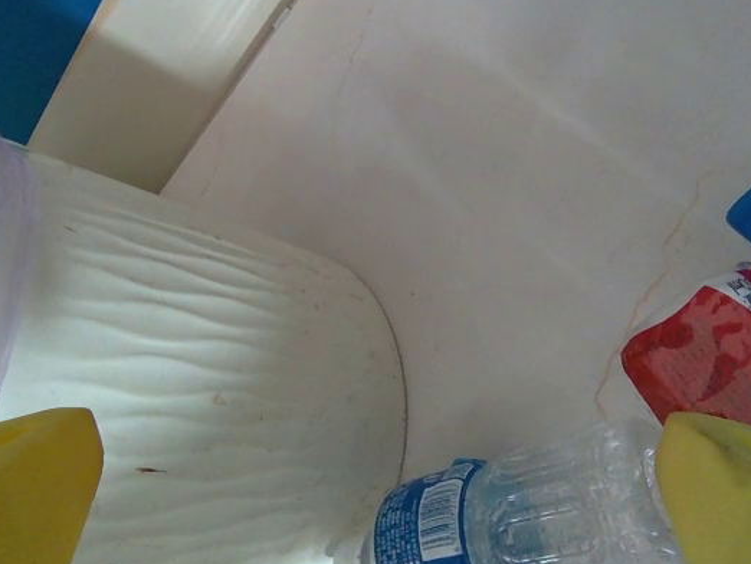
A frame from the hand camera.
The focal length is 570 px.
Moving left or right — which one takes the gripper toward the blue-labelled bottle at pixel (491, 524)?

right

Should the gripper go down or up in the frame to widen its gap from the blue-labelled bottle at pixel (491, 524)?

up

